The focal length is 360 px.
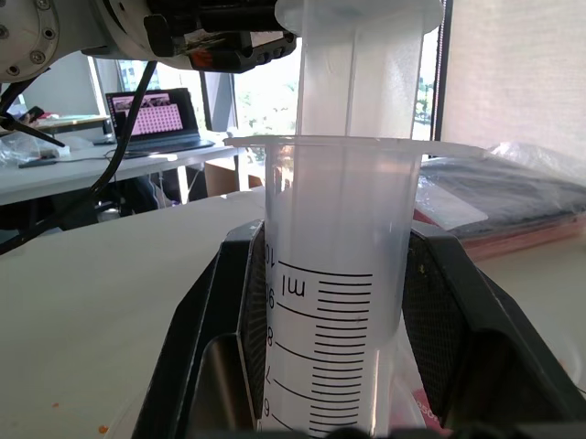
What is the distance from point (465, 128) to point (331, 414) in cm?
101.0

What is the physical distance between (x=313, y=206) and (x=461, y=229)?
1.115 ft

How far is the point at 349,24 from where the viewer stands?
3.02 inches

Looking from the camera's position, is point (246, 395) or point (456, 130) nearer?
point (246, 395)

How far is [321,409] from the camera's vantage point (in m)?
0.088

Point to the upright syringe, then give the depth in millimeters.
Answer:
[333,303], 81 millimeters

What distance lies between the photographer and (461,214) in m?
0.387

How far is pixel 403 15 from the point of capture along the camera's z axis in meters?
0.076

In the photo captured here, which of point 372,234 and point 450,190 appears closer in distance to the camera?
point 372,234

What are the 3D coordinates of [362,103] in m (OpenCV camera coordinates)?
(0.016, -0.025, 0.080)

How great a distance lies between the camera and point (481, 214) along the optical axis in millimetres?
386

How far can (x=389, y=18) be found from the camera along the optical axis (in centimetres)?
7.6

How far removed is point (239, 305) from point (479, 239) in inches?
15.21

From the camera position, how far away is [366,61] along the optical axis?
7.8cm

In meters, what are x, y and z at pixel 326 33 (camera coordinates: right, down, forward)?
(0.008, -0.040, 0.079)

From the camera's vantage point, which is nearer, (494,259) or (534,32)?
(494,259)

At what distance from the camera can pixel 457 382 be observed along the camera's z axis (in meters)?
0.064

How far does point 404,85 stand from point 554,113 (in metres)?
0.886
